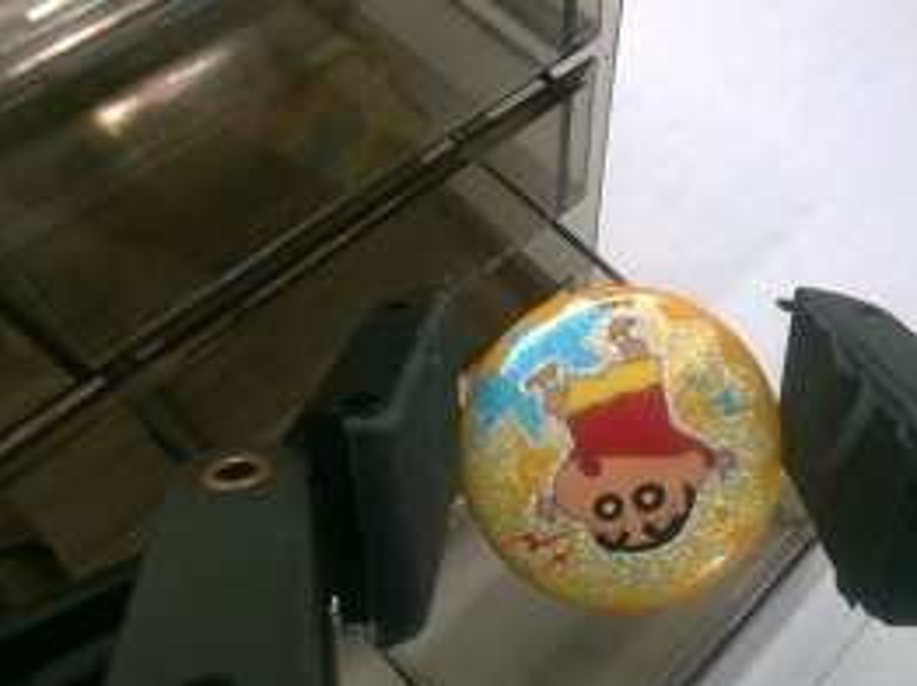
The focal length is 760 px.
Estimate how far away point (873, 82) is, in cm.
20.1
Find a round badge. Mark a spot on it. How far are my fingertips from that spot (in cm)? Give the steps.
Where the fingertips would meet: at (604, 387), depth ~ 10.8 cm
Round badge: at (617, 411), depth ~ 9.4 cm
Ahead = object depth - fingertip depth = 9.4 - 10.8 = -1.4 cm
Right of the fingertips ~ 0.1 cm
Down from the fingertips ~ 0.4 cm
Straight-line distance = sqrt(ahead**2 + right**2 + down**2) = sqrt((-1.4)**2 + 0.1**2 + 0.4**2) = 1.5 cm
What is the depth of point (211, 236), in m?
0.081
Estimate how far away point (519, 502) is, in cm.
9.3
